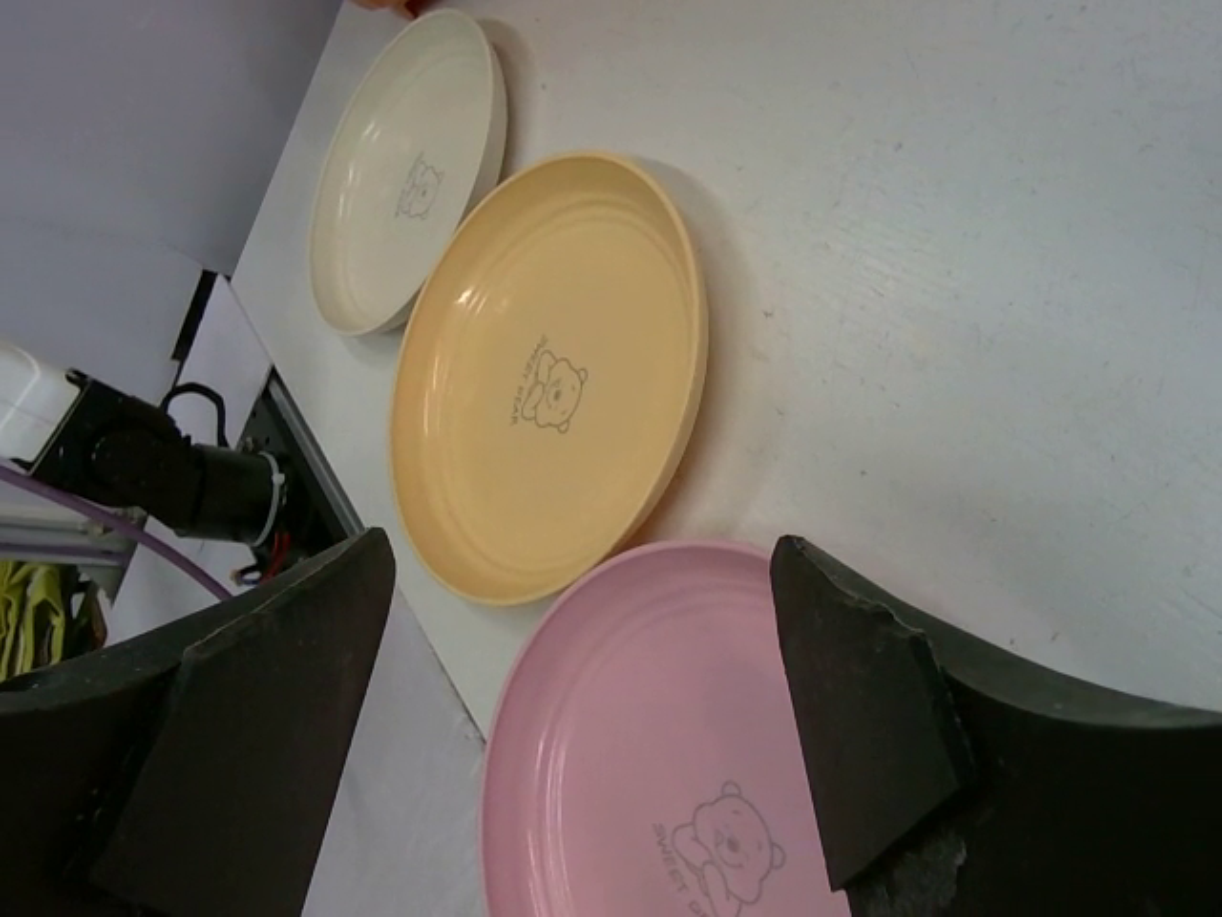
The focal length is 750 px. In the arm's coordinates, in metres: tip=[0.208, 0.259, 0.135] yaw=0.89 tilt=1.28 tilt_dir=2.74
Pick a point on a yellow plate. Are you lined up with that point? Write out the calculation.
Yellow plate: at (548, 383)
Going straight down, the gripper lands at: (847, 602)
Error right in the picture ≈ -0.133 m
Error up in the picture ≈ 0.109 m
Picture right, in the arm's axes = (cos(yaw), sin(yaw)) = (cos(0.89), sin(0.89)) = (0.629, 0.777)
Picture up, in the arm's axes = (-sin(yaw), cos(yaw)) = (-0.777, 0.629)
Move = error right · picture right + error up · picture up = -0.133 · (0.629, 0.777) + 0.109 · (-0.777, 0.629) = (-0.168, -0.035) m
New position = tip + move = (0.208, 0.259) + (-0.168, -0.035) = (0.040, 0.224) m
Length of the move = √((-0.168)² + (-0.035)²) = 0.172 m
Lined up (within 0.02 m)? 0.172 ≥ 0.02, so no
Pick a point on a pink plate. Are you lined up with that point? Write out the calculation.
Pink plate: at (646, 793)
Going straight down, the gripper lands at: (847, 602)
Error right in the picture ≈ -0.081 m
Error up in the picture ≈ -0.062 m
Picture right, in the arm's axes = (cos(yaw), sin(yaw)) = (cos(0.89), sin(0.89)) = (0.629, 0.777)
Picture up, in the arm's axes = (-sin(yaw), cos(yaw)) = (-0.777, 0.629)
Move = error right · picture right + error up · picture up = -0.081 · (0.629, 0.777) + (-0.062) · (-0.777, 0.629) = (-0.003, -0.102) m
New position = tip + move = (0.208, 0.259) + (-0.003, -0.102) = (0.205, 0.157) m
Length of the move = √((-0.003)² + (-0.102)²) = 0.102 m
Lined up (within 0.02 m)? 0.102 ≥ 0.02, so no
